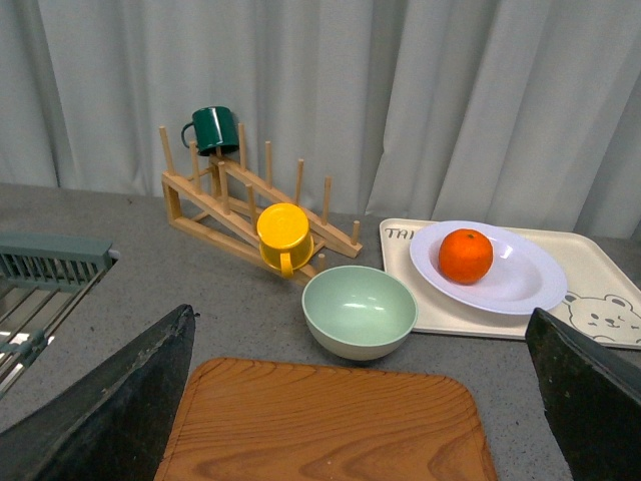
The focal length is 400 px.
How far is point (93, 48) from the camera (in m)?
0.641
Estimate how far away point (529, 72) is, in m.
0.600
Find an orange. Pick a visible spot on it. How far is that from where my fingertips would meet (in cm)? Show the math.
Where the fingertips would meet: at (360, 319), depth ~ 10.2 cm
Orange: at (466, 253), depth ~ 55.8 cm
Ahead = object depth - fingertip depth = 55.8 - 10.2 = 45.6 cm
Right of the fingertips ~ 19.4 cm
Down from the fingertips ~ -0.9 cm
Distance = sqrt(ahead**2 + right**2 + down**2) = sqrt(45.6**2 + 19.4**2 + (-0.9)**2) = 49.6 cm
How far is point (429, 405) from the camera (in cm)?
41.5
